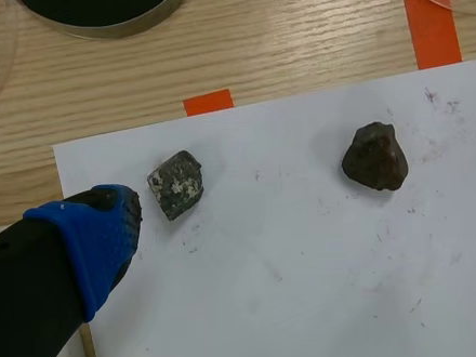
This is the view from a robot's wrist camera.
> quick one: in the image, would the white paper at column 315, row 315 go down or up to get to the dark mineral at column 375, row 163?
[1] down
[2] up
2
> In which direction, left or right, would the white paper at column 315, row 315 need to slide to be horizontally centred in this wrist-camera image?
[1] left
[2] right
1
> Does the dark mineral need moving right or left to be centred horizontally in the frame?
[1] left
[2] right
1
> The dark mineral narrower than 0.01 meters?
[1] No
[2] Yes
1
